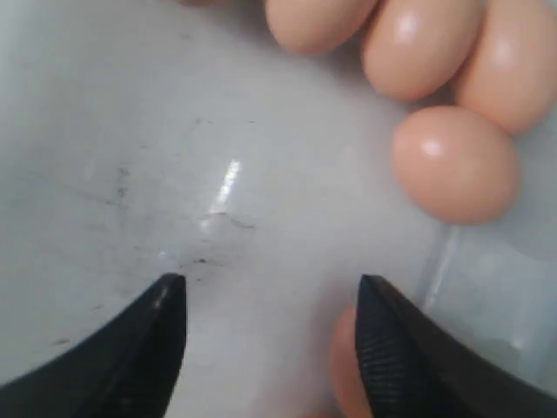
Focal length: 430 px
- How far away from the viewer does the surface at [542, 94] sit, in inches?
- 6.5 in
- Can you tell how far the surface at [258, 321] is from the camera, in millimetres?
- 183 mm
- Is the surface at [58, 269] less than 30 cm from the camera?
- Yes
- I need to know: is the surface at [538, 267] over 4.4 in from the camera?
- Yes
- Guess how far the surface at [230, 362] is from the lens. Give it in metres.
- 0.181 m
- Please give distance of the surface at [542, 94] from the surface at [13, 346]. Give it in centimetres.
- 22.1 cm
